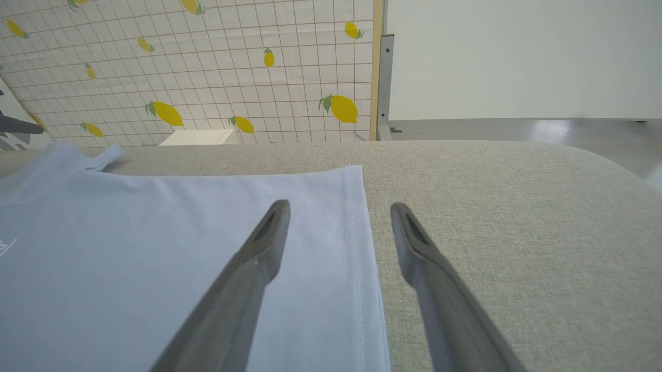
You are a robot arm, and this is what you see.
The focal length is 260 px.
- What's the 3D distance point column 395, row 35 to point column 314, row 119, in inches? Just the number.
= 14.2
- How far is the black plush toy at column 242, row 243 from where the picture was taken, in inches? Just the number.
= no black plush toy visible
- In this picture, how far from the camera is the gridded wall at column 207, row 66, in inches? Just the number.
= 29.4
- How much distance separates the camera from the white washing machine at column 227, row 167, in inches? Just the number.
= can't see any white washing machine
